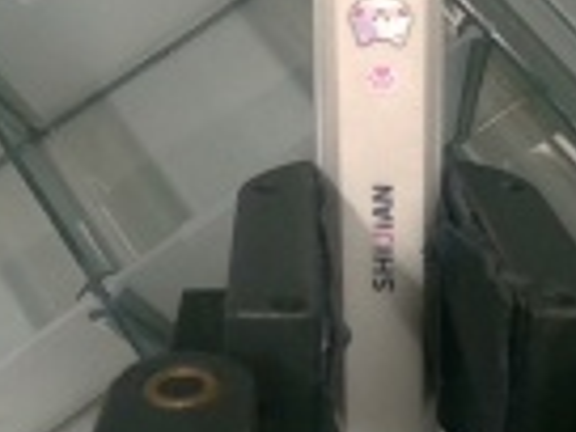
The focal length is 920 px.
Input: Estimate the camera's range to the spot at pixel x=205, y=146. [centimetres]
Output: 17.1 centimetres
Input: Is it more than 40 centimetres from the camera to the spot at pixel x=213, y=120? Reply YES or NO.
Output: NO
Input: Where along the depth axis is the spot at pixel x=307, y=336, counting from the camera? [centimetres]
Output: 7.3 centimetres
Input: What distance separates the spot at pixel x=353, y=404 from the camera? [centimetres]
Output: 9.1 centimetres
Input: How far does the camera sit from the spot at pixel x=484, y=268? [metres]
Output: 0.080 metres
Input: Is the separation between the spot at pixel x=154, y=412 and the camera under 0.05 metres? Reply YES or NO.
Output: NO
